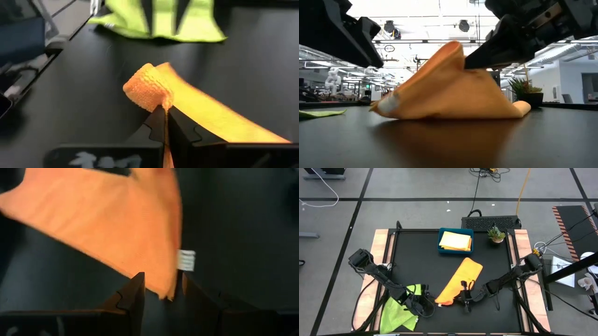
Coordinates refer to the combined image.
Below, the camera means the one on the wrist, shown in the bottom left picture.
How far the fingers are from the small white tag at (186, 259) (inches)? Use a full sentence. From the fingertips, the distance to the small white tag at (186, 259) comes to 3.4 in.
